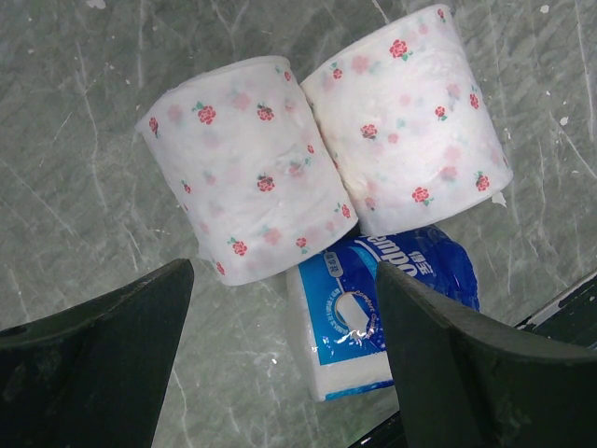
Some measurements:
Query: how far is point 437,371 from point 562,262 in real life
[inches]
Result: 13.1 in
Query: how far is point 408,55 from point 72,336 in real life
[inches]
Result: 8.0 in
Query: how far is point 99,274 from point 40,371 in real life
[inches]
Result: 10.7 in
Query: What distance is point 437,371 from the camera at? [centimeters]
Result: 8.1 cm
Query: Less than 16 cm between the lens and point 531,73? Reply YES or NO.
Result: NO
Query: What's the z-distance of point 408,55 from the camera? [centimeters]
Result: 20.0 cm
